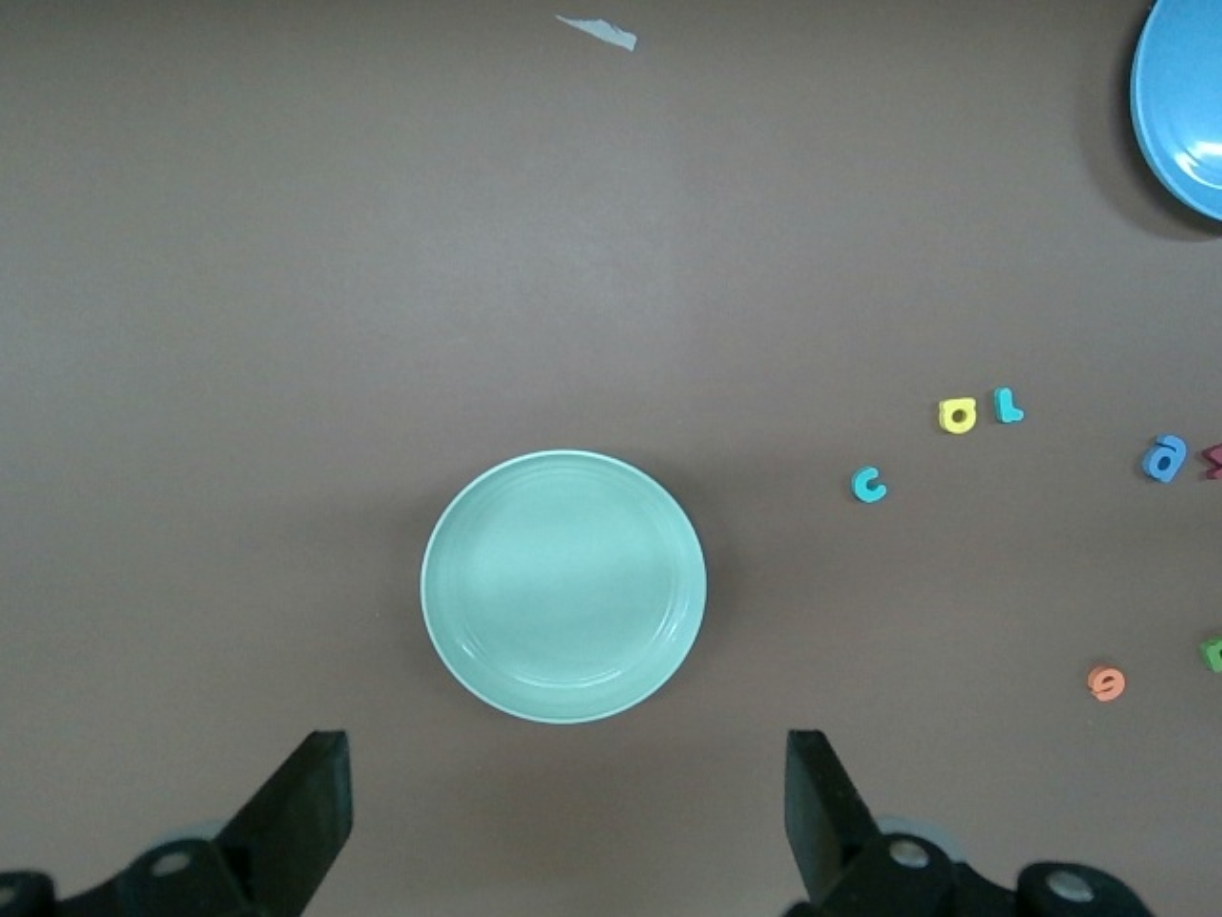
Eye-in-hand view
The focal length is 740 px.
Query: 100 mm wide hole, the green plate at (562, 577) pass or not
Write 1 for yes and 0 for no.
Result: 0
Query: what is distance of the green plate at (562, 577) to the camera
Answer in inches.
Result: 21.1
